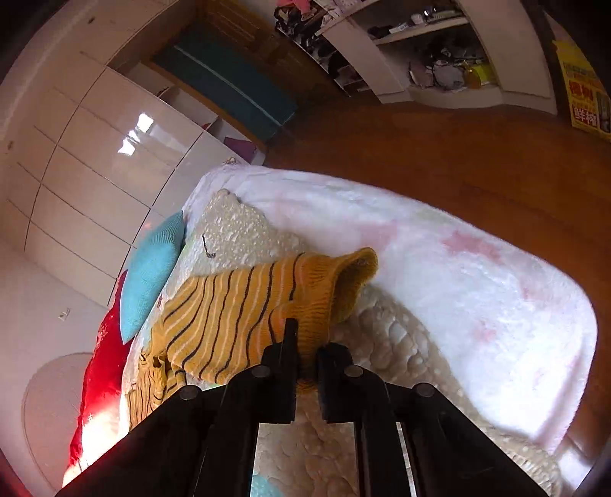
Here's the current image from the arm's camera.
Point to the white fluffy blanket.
column 439, row 268

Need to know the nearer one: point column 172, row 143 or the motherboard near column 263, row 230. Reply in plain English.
I can't see the motherboard here.

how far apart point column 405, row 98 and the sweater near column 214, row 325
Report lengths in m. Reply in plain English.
Estimated: 1.6 m.

